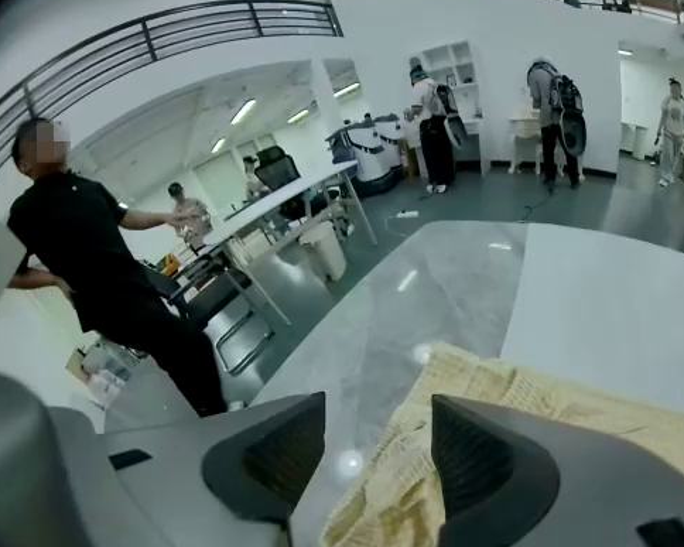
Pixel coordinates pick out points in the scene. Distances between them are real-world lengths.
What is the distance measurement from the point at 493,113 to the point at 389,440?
12.407ft

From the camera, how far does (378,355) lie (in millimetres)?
224

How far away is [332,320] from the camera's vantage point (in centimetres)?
30.0

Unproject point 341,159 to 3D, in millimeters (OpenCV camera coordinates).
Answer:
(-44, -1640, 2921)

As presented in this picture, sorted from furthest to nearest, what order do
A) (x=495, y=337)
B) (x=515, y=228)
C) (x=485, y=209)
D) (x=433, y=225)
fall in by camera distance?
(x=485, y=209) → (x=433, y=225) → (x=515, y=228) → (x=495, y=337)

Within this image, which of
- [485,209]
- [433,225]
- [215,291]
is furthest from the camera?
[485,209]

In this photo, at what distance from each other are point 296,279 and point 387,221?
1.15 meters

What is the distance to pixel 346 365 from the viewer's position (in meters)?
0.23

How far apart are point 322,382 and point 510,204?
240.0cm

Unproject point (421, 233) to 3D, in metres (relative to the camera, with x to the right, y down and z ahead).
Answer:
(0.150, -0.078, 0.387)

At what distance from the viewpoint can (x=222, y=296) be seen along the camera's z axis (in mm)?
1272

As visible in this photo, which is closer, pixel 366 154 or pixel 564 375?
pixel 564 375

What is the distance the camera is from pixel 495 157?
2.56 metres

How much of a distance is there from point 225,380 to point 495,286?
5.606 feet

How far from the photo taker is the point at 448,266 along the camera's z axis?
288 mm

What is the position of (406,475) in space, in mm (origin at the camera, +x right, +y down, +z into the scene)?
(42, 149, 113)

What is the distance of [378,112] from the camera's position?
11.257 ft

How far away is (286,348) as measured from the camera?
54.43 inches

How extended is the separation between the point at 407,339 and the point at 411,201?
2.61m

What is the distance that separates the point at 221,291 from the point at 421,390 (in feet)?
4.70

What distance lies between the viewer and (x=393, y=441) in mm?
139

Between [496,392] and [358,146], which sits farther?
[358,146]

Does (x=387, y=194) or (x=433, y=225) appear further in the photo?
(x=387, y=194)
